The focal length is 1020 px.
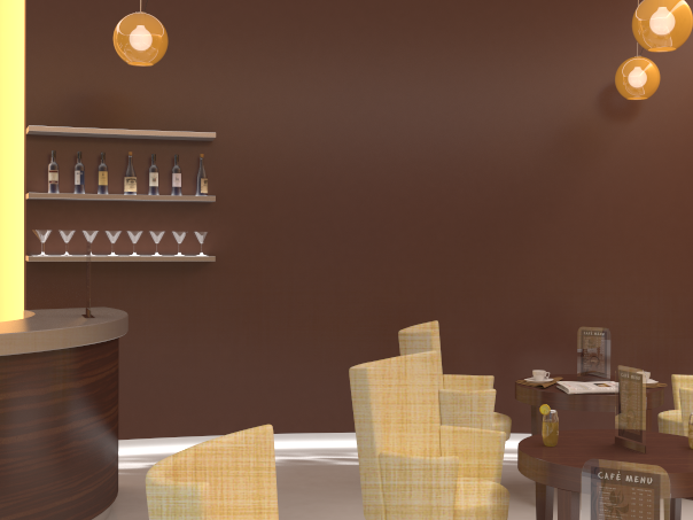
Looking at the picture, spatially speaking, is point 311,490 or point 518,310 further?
point 518,310

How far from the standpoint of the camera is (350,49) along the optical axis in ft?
24.6

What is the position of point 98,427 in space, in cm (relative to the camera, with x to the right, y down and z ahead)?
(-129, 87, 534)

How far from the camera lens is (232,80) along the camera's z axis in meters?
7.41

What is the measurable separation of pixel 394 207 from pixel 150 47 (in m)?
2.55

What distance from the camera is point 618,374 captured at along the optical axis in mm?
4233

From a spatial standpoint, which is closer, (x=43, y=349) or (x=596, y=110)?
(x=43, y=349)

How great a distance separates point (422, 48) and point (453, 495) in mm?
4300

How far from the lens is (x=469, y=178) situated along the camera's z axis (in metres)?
7.53

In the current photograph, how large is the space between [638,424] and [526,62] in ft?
13.1

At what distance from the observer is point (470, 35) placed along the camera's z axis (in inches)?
295

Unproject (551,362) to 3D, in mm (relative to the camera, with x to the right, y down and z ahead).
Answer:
(1516, 756, 7499)

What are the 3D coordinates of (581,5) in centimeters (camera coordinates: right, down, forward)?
(173, -187, 742)

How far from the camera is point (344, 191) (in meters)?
7.53

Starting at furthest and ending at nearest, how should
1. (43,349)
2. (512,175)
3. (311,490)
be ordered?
(512,175) → (311,490) → (43,349)

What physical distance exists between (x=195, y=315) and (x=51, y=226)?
1.18 meters

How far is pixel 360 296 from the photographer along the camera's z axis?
755 centimetres

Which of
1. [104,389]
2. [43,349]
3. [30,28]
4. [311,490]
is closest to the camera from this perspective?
[43,349]

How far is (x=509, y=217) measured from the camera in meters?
7.51

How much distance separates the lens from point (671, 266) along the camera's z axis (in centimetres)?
736

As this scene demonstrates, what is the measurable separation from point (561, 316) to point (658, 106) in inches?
66.4

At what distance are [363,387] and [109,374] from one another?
6.28 ft
